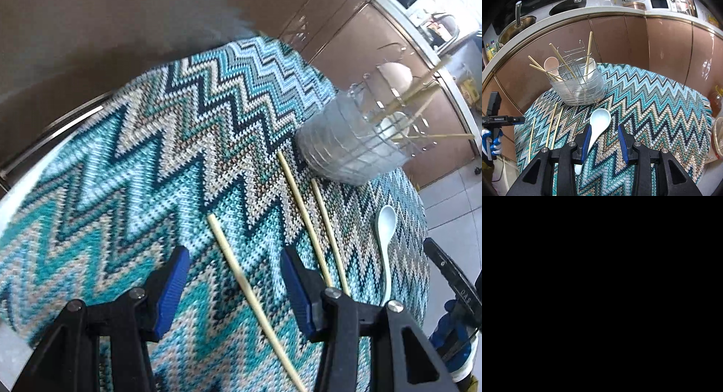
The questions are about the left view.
For this image, determine the depth of the cloth @ (226,316).
Options: 14 centimetres | 9 centimetres
Answer:
14 centimetres
In this image, which is closer: the spot at (118,204) or the spot at (328,133)?
Options: the spot at (118,204) | the spot at (328,133)
Answer:
the spot at (118,204)
Find the distance between the spot at (250,197) and the camera.
Options: 10 centimetres | 19 centimetres
Answer:
19 centimetres
Which is closer: the spot at (231,296), the spot at (218,103)?
Options: the spot at (231,296) | the spot at (218,103)
Answer:
the spot at (231,296)
